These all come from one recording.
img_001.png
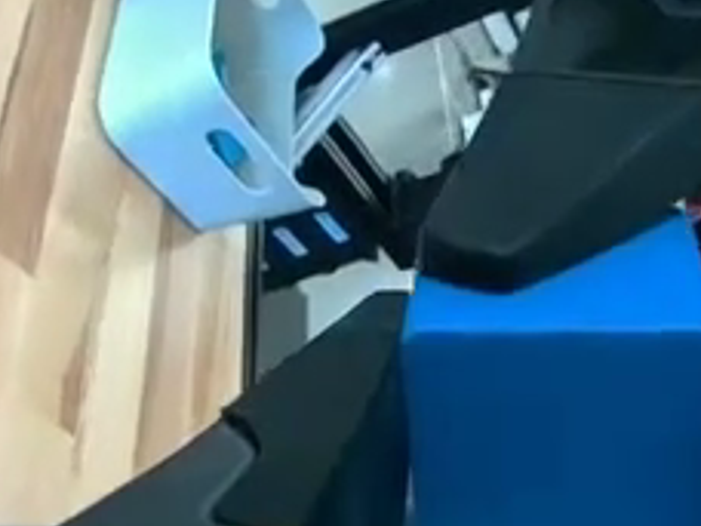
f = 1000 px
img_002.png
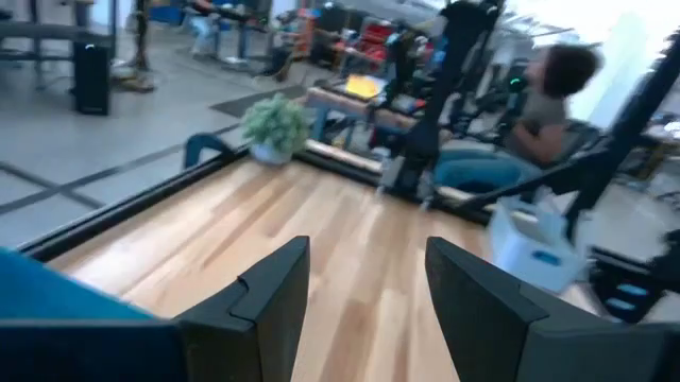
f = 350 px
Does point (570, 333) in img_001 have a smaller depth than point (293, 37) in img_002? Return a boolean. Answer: true
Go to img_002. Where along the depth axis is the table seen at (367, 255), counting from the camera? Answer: 55.6cm
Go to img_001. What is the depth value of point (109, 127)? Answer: 60.1cm
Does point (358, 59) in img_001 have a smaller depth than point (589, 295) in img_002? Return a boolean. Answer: false
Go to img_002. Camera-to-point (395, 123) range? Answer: 181.1cm
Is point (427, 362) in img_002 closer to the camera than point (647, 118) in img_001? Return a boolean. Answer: false
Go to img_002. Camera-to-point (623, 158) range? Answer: 67.0cm
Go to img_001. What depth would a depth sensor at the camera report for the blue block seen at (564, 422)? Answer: 9.4cm
